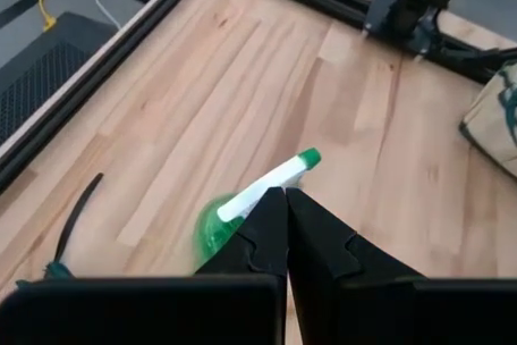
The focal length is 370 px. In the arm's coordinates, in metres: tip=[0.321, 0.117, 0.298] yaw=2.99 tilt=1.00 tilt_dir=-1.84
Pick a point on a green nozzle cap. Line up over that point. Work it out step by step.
Green nozzle cap: at (311, 157)
Spot straight below the gripper: below the picture
Offset right in the picture ≈ 0.064 m
Offset up in the picture ≈ 0.120 m
Picture right, in the arm's axes = (cos(yaw), sin(yaw)) = (cos(2.99), sin(2.99)) = (-0.989, 0.151)
Picture up, in the arm's axes = (-sin(yaw), cos(yaw)) = (-0.151, -0.989)
Move = offset right × picture right + offset up × picture up = 0.064 × (-0.989, 0.151) + 0.120 × (-0.151, -0.989) = (-0.081, -0.109) m
Goal = tip + move = (0.321, 0.117) + (-0.081, -0.109) = (0.240, 0.008) m
Distance to move = √((-0.081)² + (-0.109)²) = 0.136 m
Lined up already (within 0.02 m)? 0.136 ≥ 0.02, so no
